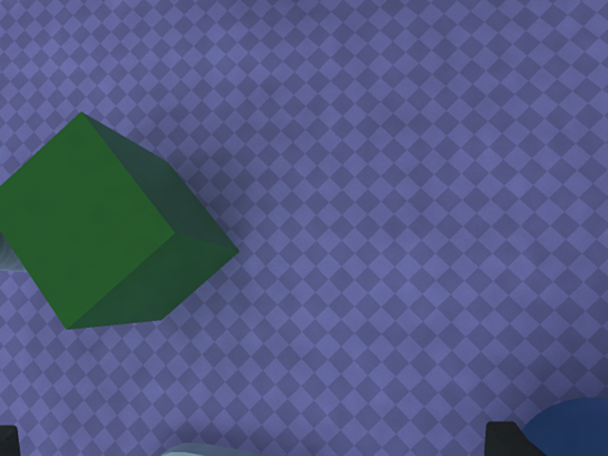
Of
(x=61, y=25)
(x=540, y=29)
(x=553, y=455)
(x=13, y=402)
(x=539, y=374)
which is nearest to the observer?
(x=553, y=455)

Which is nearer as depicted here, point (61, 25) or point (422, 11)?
point (422, 11)

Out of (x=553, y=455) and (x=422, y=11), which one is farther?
(x=422, y=11)

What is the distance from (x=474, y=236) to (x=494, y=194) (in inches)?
0.90

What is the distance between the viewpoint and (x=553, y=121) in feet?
0.796

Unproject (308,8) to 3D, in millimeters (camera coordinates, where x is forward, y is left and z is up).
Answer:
(275, -2, 122)

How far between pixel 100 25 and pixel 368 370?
0.252 meters

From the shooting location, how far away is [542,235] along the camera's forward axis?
236mm

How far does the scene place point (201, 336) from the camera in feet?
0.857

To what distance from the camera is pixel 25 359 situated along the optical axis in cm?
27.9

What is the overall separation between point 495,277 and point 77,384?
22.6 centimetres

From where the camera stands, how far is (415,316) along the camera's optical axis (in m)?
0.242

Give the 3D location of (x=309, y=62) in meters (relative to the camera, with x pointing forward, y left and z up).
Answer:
(0.271, -0.003, 0.090)

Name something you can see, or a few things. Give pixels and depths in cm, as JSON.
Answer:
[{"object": "block", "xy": [108, 228], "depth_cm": 19.3}]

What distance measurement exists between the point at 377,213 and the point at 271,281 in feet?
0.214

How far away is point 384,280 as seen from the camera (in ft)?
0.812

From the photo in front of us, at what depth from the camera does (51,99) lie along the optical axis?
299mm

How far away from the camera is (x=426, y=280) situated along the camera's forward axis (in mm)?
244
